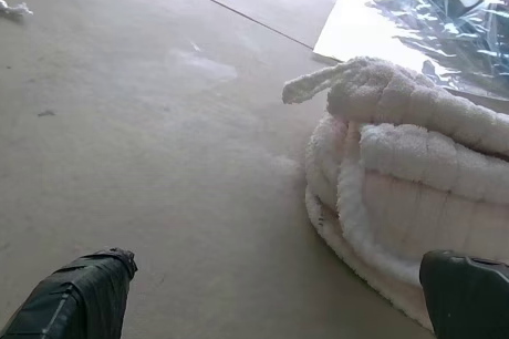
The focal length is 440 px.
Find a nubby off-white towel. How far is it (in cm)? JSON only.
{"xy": [417, 170], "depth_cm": 15.8}
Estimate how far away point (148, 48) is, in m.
0.289
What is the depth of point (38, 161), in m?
0.197
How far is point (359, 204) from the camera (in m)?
0.169
